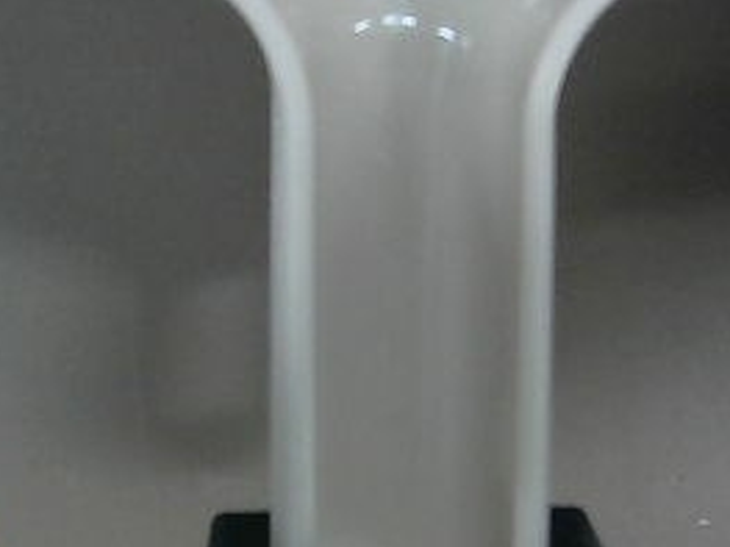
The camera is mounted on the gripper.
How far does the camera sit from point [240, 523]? 14cm.
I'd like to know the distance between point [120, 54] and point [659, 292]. 10cm.
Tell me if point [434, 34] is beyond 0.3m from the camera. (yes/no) No.
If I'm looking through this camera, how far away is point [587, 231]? 23cm.
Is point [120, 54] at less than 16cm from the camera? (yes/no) No.
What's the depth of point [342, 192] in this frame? 15cm.
